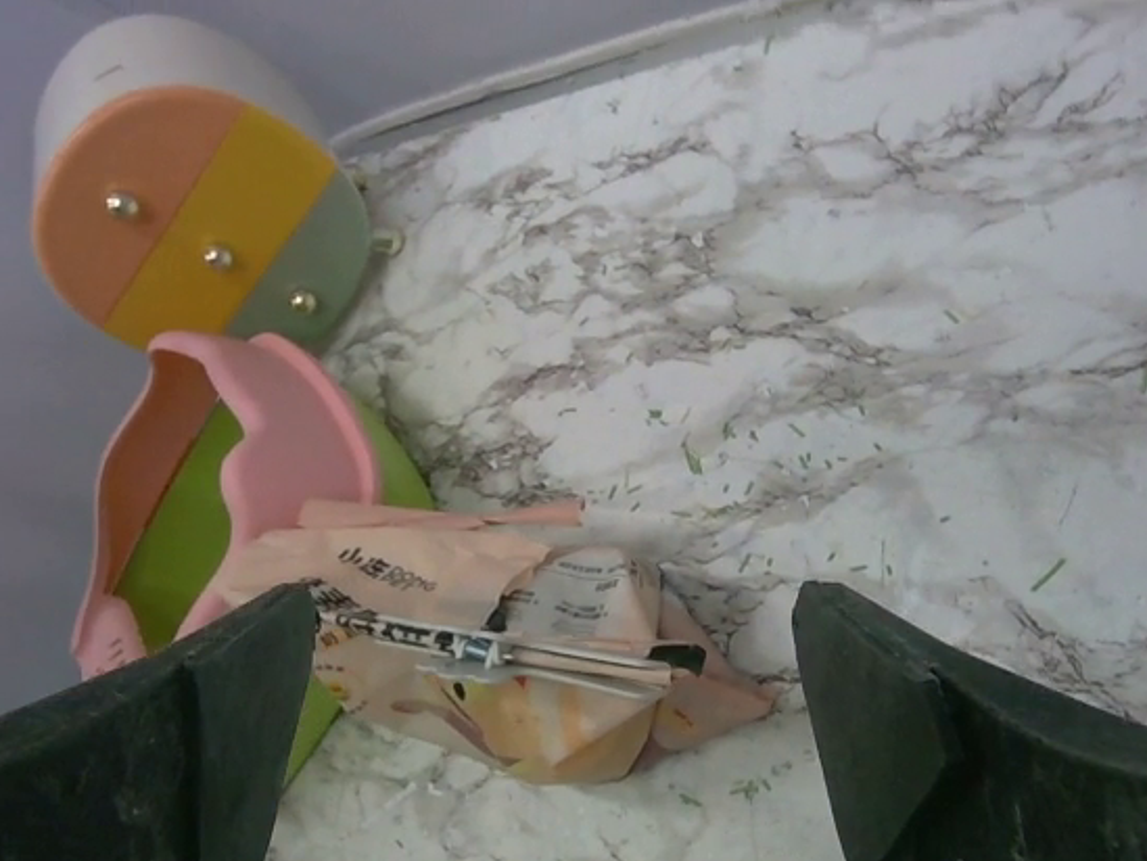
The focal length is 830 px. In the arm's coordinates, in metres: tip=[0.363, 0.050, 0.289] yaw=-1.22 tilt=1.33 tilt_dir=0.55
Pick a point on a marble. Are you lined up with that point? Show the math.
Marble: pixel (870, 297)
Spot straight below the gripper: (967, 722)
Gap right in the picture ≈ -0.010 m
Gap up in the picture ≈ 0.220 m
Picture right, in the arm's axes = (cos(yaw), sin(yaw)) = (cos(-1.22), sin(-1.22)) = (0.344, -0.939)
Picture up, in the arm's axes = (-sin(yaw), cos(yaw)) = (0.939, 0.344)
Move = gap right × picture right + gap up × picture up = -0.010 × (0.344, -0.939) + 0.220 × (0.939, 0.344) = (0.203, 0.085) m
Target = tip + move = (0.363, 0.050) + (0.203, 0.085) = (0.566, 0.135) m
Length of the move = √(0.203² + 0.085²) = 0.220 m
Lined up (within 0.02 m)? 0.220 ≥ 0.02, so no
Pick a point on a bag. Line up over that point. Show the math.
Bag: pixel (410, 575)
Spot straight below the gripper: (967, 722)
Gap right in the picture ≈ -0.238 m
Gap up in the picture ≈ 0.085 m
Picture right, in the arm's axes = (cos(yaw), sin(yaw)) = (cos(-1.22), sin(-1.22)) = (0.344, -0.939)
Picture up, in the arm's axes = (-sin(yaw), cos(yaw)) = (0.939, 0.344)
Move = gap right × picture right + gap up × picture up = -0.238 × (0.344, -0.939) + 0.085 × (0.939, 0.344) = (-0.002, 0.253) m
Target = tip + move = (0.363, 0.050) + (-0.002, 0.253) = (0.361, 0.303) m
Length of the move = √((-0.002)² + 0.253²) = 0.253 m
Lined up before the move (within 0.02 m)? 0.253 ≥ 0.02, so no
